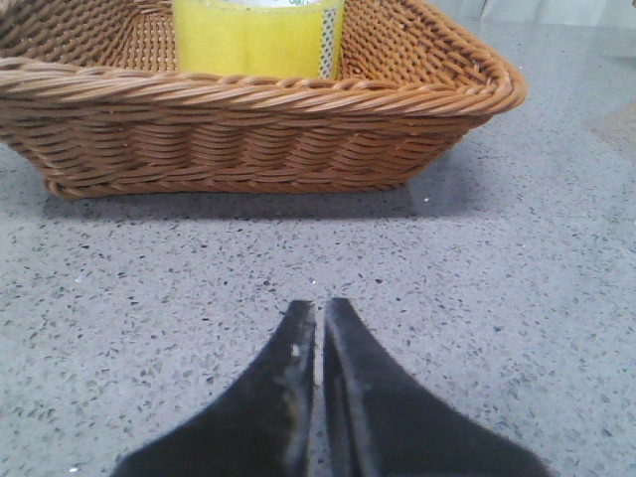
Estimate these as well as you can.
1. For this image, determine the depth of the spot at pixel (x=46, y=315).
Approximately 6.6in
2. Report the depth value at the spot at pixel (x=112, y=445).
Approximately 5.2in
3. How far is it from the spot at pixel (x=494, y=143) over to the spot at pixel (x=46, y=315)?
Approximately 10.4in
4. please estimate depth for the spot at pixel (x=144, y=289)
Approximately 7.1in
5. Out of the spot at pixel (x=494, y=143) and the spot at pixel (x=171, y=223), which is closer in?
The spot at pixel (x=171, y=223)
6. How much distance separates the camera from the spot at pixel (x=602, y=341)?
Approximately 7.2in
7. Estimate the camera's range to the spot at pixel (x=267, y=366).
Approximately 3.2in
